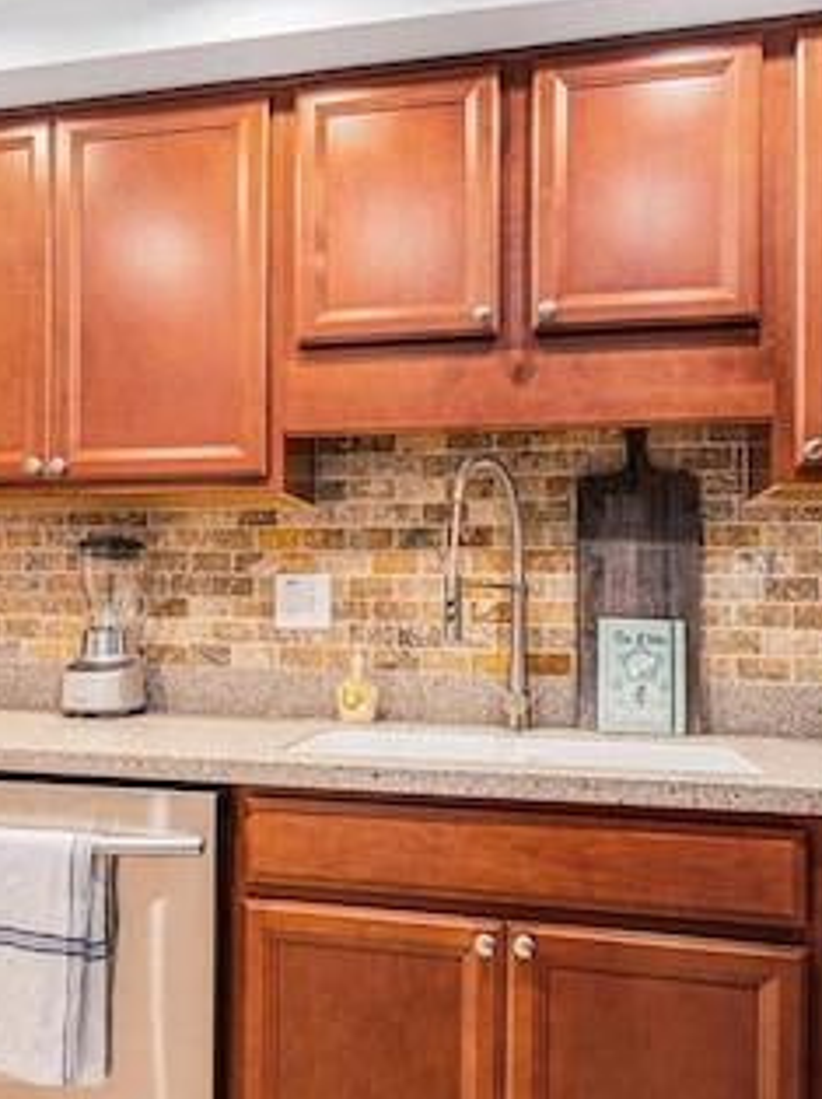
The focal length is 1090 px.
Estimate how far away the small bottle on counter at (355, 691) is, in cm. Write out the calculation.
Edges: (358, 648), (357, 724)
Physical span: about 15.9 cm
Span in the image = sqrt((358 - 357)^2 + (724 - 648)^2) = 76 px
Distance = focal length * physical span / span in the image = 1090 * 15.9 / 76 = 228.0 cm
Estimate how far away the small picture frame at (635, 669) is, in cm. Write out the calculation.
Edges: (641, 617), (641, 735)
Physical span: about 23.6 cm
Span in the image = 735 - 617 = 118 px
Distance = focal length * physical span / span in the image = 1090 * 23.6 / 118 = 218.0 cm
